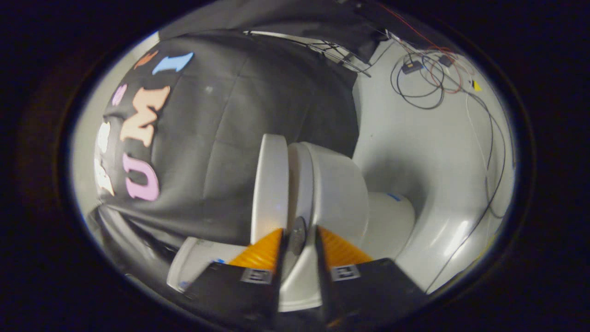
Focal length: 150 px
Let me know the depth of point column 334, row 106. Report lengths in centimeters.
72.7 cm
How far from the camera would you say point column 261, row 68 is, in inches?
22.8 in
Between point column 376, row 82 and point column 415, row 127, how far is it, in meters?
0.469 m
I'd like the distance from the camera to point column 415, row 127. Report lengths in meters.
0.428 m
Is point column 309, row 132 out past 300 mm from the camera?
yes
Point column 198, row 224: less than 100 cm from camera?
yes
